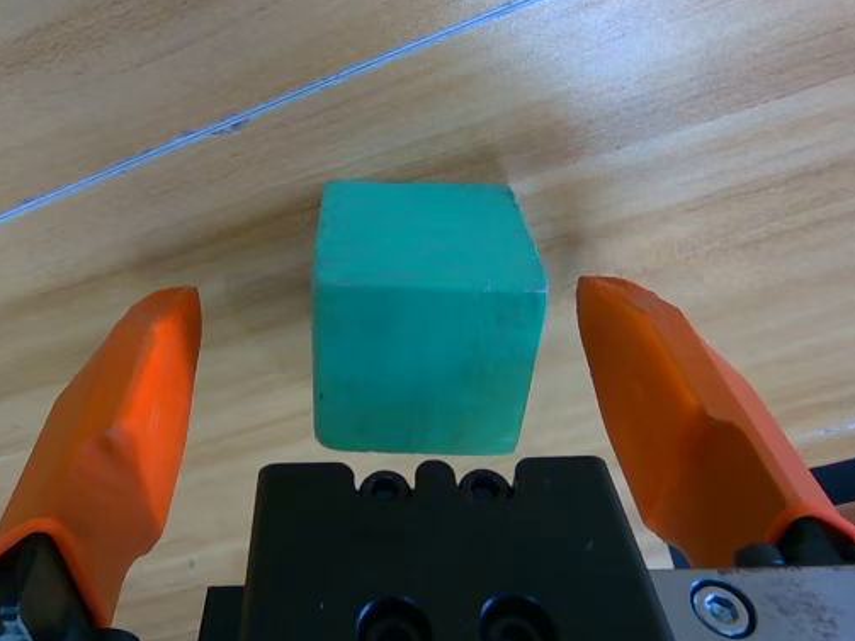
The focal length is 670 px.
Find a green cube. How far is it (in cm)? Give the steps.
Pixel: (427, 269)
Edges: (314, 316), (545, 320)
Size in the image = sqrt((545 - 314)^2 + (320 - 316)^2) = 231 px
True size ≈ 3.9 cm
Depth = focal length * true size / size in the image = 670 * 3.9 / 231 = 11.3 cm
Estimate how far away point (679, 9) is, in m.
0.123
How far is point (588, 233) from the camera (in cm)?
15.0
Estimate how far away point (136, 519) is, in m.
0.100
